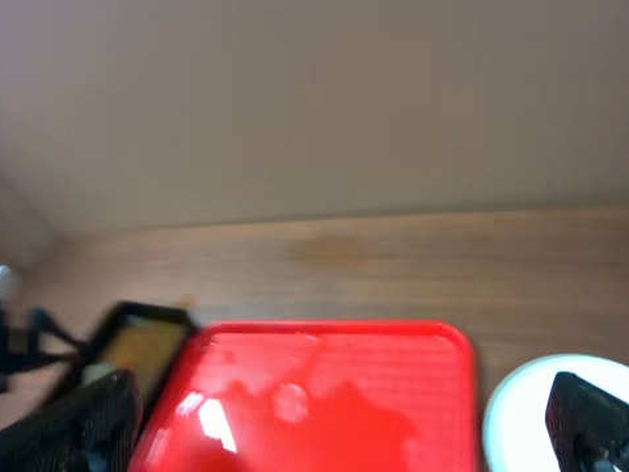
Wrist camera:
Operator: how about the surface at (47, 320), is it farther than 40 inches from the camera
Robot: No.
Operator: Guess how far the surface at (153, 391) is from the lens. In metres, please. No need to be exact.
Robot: 0.62 metres.
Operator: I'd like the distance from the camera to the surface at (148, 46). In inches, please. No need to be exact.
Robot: 24 inches.
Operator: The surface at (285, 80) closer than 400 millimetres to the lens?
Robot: No.
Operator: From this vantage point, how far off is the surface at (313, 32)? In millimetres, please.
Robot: 530 millimetres.
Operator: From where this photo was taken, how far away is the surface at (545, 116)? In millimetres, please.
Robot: 533 millimetres.
